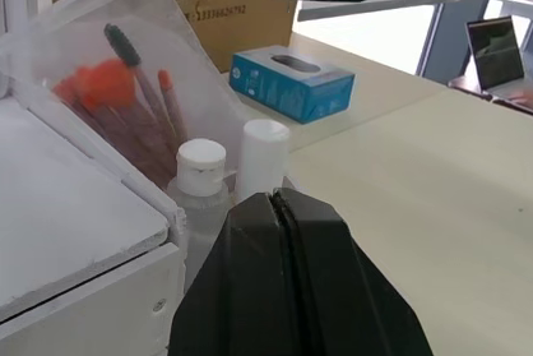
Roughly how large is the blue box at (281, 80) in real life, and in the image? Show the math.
Actual span ≈ 14.4 cm
Endpoints: (233, 62), (348, 106)
Span in the image = √((348 - 233)² + (106 - 62)²) = 123 px
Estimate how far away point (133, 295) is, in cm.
17.9
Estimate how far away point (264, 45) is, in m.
0.690
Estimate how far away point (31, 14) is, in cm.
23.0
